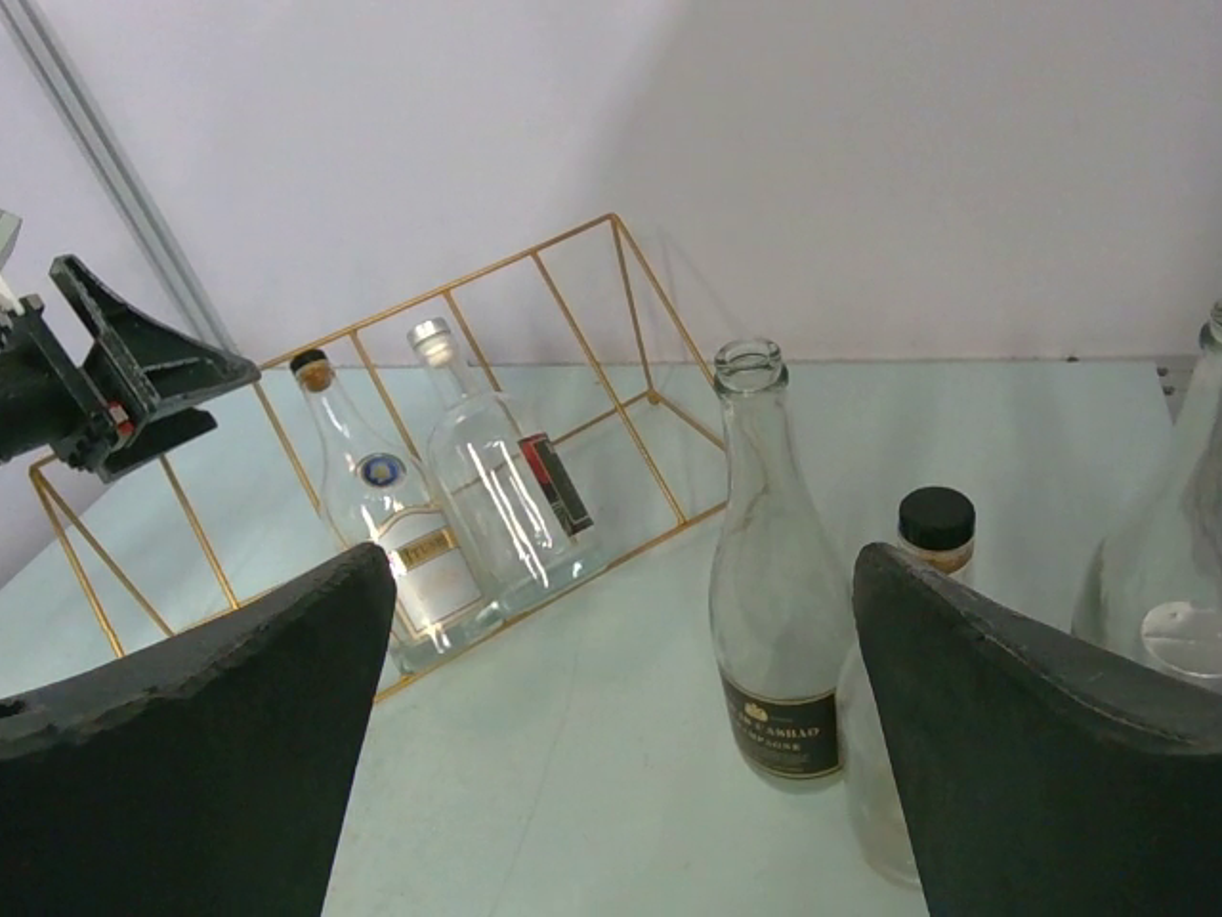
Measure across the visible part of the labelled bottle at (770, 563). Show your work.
Actual span ~ 6.4 cm
Endpoints: (713, 571), (836, 555)
Apparent span = sqrt((836 - 713)**2 + (571 - 555)**2) = 124 px
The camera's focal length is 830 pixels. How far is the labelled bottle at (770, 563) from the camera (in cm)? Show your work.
Distance = focal length * actual span / apparent span = 830 * 6.4 / 124 = 42.8 cm
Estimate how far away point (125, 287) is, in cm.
103.0
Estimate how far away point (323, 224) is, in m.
0.961
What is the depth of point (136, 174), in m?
0.995
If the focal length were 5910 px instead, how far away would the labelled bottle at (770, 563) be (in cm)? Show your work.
Distance = focal length * actual span / apparent span = 5910 * 6.4 / 124 = 305.0 cm
